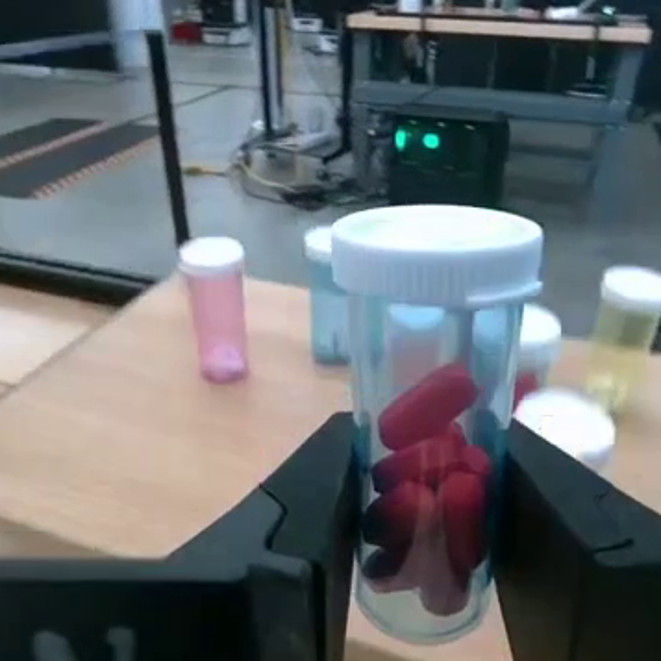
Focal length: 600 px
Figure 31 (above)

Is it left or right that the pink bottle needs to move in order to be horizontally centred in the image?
right
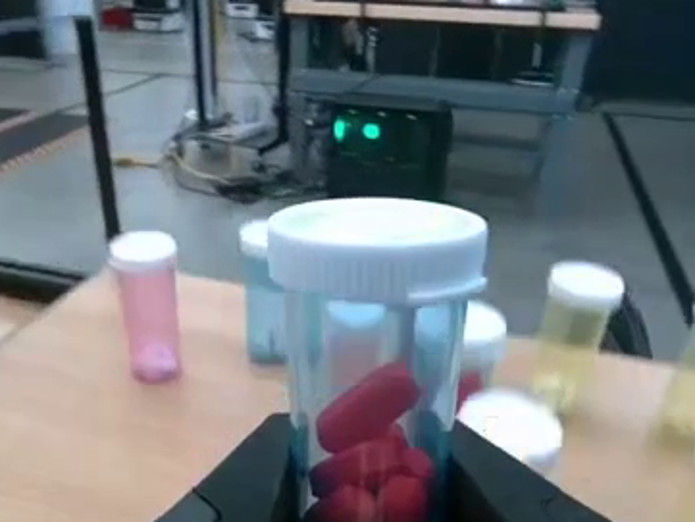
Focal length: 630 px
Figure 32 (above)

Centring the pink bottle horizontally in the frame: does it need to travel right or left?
right
